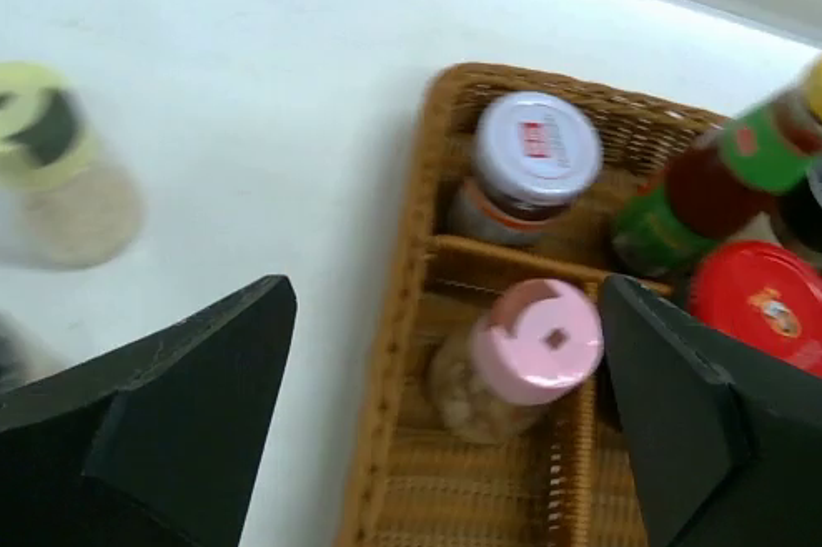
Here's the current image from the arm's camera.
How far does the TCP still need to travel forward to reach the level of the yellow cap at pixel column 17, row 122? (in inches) 4.6 in.
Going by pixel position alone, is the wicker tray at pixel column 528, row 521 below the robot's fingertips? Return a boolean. True.
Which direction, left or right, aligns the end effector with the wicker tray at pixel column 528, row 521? Right.
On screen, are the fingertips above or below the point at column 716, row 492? Above.
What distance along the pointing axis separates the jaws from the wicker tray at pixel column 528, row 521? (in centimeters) 0.9 cm.
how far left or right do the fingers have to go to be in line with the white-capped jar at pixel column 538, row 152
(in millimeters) 41 mm right.
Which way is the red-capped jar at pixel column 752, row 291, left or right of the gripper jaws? Right.
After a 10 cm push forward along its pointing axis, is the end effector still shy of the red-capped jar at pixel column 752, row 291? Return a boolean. False
